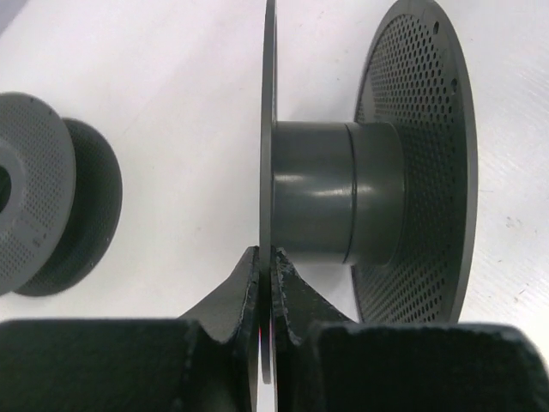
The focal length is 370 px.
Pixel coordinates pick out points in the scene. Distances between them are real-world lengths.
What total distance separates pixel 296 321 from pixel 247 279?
32mm

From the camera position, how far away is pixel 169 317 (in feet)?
1.11

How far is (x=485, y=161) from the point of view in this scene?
0.953 feet

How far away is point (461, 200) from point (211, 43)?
1.092 feet

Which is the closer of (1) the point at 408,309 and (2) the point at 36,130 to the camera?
(1) the point at 408,309

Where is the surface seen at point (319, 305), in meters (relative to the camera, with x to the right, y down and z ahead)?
(0.010, 0.023, 0.086)

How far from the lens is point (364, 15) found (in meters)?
0.34

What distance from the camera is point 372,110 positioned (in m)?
0.21

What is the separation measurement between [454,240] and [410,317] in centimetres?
4.6

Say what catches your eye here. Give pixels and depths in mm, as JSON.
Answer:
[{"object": "empty spool", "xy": [334, 201], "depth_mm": 174}]

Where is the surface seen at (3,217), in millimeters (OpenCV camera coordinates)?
(-246, 11, 332)

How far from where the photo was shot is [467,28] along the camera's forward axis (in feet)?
1.03

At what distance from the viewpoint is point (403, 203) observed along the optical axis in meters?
0.17

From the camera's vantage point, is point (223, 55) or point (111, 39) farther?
point (111, 39)

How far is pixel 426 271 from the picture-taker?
0.482ft

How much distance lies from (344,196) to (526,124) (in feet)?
0.68

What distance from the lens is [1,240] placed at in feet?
1.07
